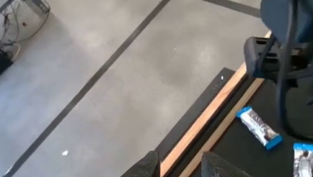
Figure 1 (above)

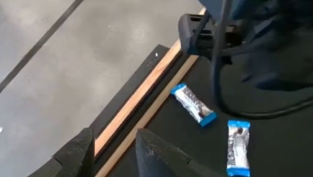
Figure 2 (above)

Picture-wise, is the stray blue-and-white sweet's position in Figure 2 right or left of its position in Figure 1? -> left
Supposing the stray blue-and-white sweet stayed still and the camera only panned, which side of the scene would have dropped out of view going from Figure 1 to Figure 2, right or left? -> left
